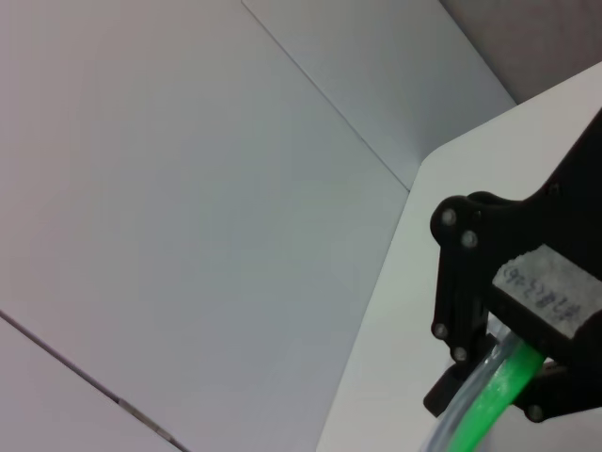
Give me the direct distance from the surface at column 63, row 393 to the surface at column 79, row 163.
0.177 metres

What's the camera depth reading for the surface at column 207, row 361?
0.481 metres

How far is the surface at column 103, row 291 from where the picture was taken?
0.447 metres

Tell me if the surface at column 79, row 163 is nearer to the camera than 0.3 metres. Reply YES or NO.
NO

What is the direct line distance between the surface at column 23, row 234 and the surface at column 207, row 361?
0.174 metres

Does the surface at column 205, row 373 lie beyond 0.2 metres of the camera? Reply YES or NO.
YES

